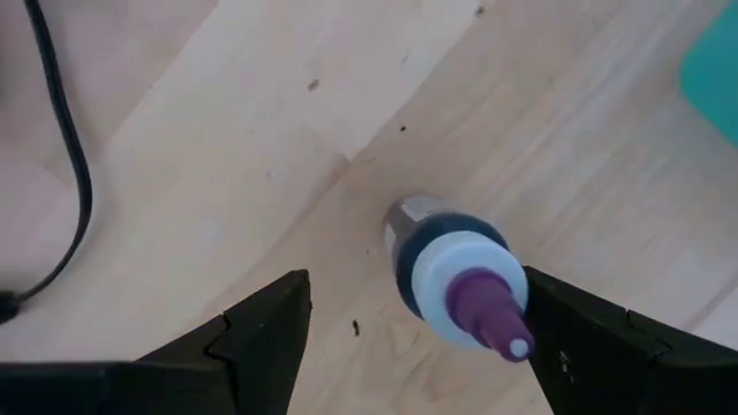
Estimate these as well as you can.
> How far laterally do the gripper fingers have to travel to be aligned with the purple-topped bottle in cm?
right by 1.1 cm
